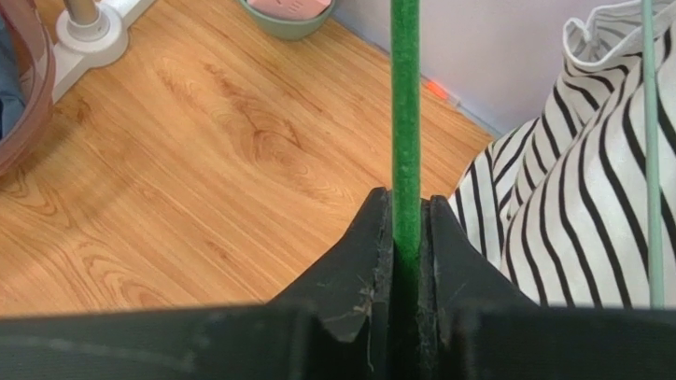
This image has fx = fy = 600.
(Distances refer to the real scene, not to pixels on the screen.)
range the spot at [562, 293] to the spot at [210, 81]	400 mm
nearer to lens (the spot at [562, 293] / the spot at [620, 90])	the spot at [620, 90]
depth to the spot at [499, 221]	523 mm
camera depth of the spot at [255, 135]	588 mm
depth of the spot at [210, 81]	603 mm
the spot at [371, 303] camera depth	81 mm
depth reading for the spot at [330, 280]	89 mm
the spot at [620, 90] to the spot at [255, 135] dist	373 mm
